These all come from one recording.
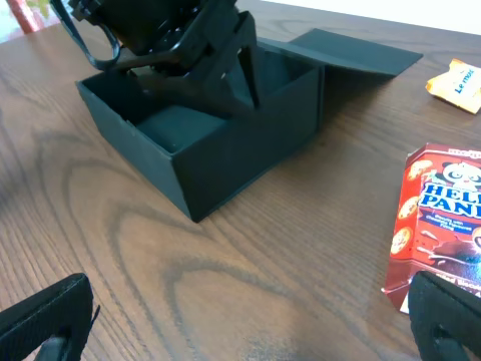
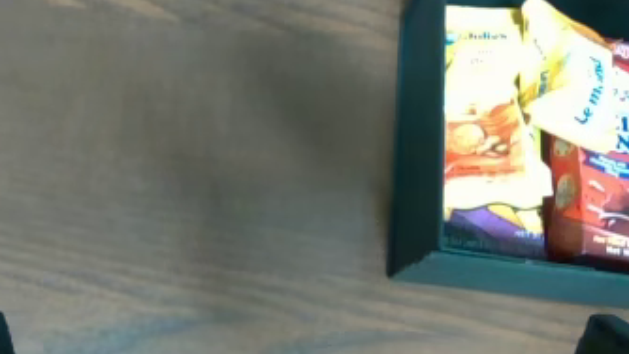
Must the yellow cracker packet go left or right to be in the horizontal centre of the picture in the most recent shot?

Left.

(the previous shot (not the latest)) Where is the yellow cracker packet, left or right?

Right.

